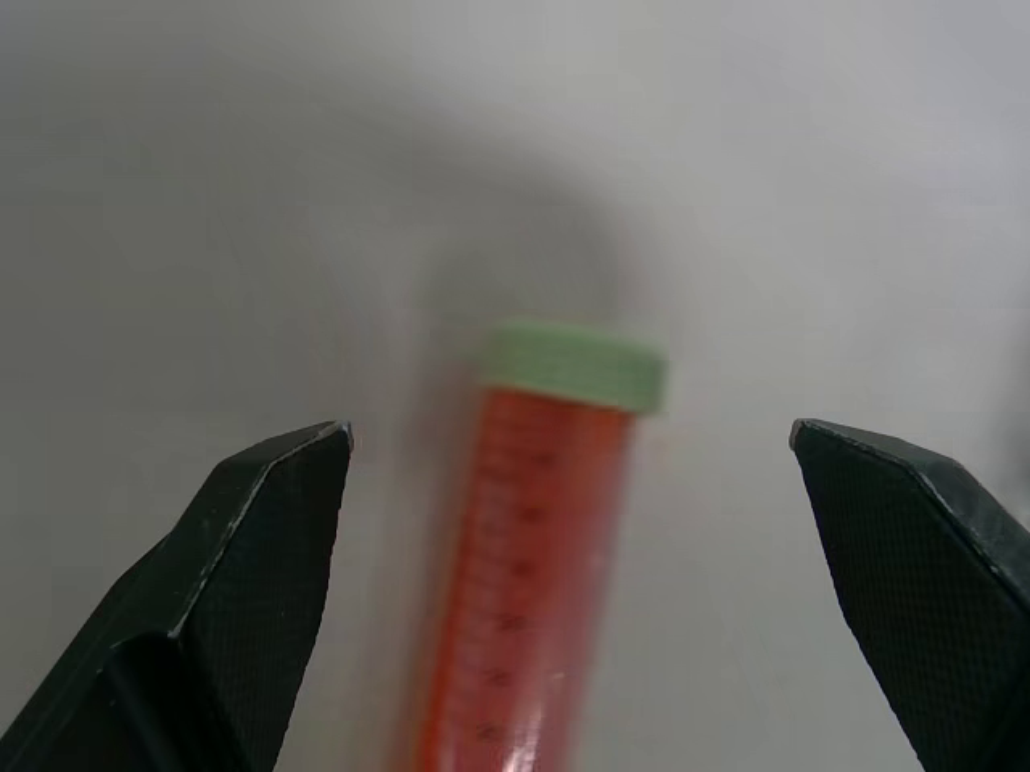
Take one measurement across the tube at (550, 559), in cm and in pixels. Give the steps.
Physical span ≈ 3.0 cm
Edge pixels: (455, 543), (604, 569)
Span in the image = √((604 - 455)² + (569 - 543)²) = 151 px
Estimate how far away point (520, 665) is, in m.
0.114
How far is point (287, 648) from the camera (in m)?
0.072
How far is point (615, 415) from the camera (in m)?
0.121
